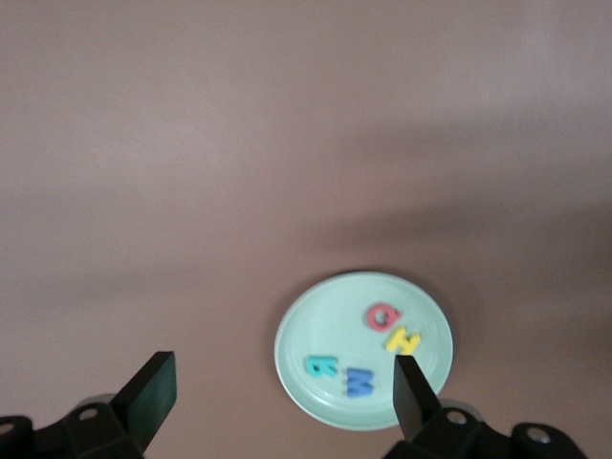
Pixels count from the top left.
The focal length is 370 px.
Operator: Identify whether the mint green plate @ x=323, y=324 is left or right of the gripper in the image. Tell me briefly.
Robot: I'd say right.
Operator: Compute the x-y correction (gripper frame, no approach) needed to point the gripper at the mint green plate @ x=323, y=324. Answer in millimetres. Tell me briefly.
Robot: Go 27 millimeters to the right and 68 millimeters down.
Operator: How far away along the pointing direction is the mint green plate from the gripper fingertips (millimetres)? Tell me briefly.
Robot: About 266 millimeters, forward only.
